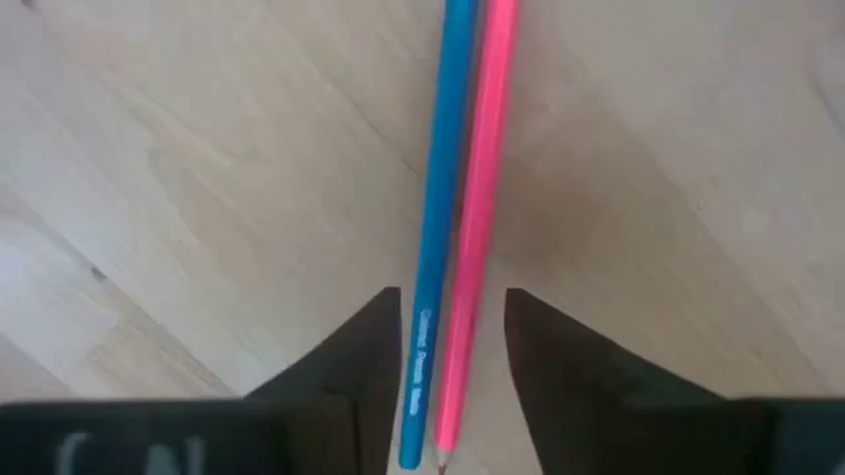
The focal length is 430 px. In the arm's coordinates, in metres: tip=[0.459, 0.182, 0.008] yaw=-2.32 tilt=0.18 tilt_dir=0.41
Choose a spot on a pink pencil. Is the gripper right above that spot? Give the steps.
Pink pencil: pixel (485, 213)
Going straight down, the gripper lands at: (461, 312)
Gap right in the picture ≈ 0.004 m
Gap up in the picture ≈ 0.026 m
Picture right, in the arm's axes = (cos(yaw), sin(yaw)) = (cos(-2.32), sin(-2.32)) = (-0.681, -0.732)
Picture up, in the arm's axes = (-sin(yaw), cos(yaw)) = (0.732, -0.681)
Move = gap right × picture right + gap up × picture up = 0.004 × (-0.681, -0.732) + 0.026 × (0.732, -0.681) = (0.016, -0.021) m
New position = tip + move = (0.459, 0.182) + (0.016, -0.021) = (0.475, 0.161) m
Length of the move = √(0.016² + (-0.021)²) = 0.026 m
Lined up (within 0.02 m)? 0.026 ≥ 0.02, so no
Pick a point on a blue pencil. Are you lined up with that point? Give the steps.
Blue pencil: pixel (439, 213)
Going straight down, the gripper lands at: (461, 312)
Gap right in the picture ≈ -0.006 m
Gap up in the picture ≈ 0.026 m
Picture right, in the arm's axes = (cos(yaw), sin(yaw)) = (cos(-2.32), sin(-2.32)) = (-0.681, -0.732)
Picture up, in the arm's axes = (-sin(yaw), cos(yaw)) = (0.732, -0.681)
Move = gap right × picture right + gap up × picture up = -0.006 × (-0.681, -0.732) + 0.026 × (0.732, -0.681) = (0.023, -0.013) m
New position = tip + move = (0.459, 0.182) + (0.023, -0.013) = (0.482, 0.169) m
Length of the move = √(0.023² + (-0.013)²) = 0.026 m
Lined up (within 0.02 m)? 0.026 ≥ 0.02, so no
